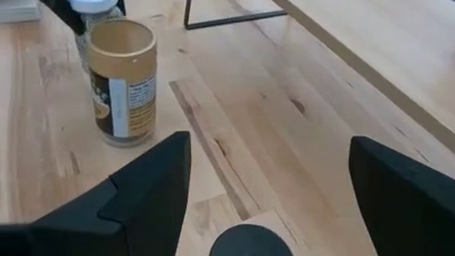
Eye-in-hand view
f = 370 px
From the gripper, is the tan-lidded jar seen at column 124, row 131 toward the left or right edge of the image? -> left
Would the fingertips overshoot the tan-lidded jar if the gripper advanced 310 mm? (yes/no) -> Yes
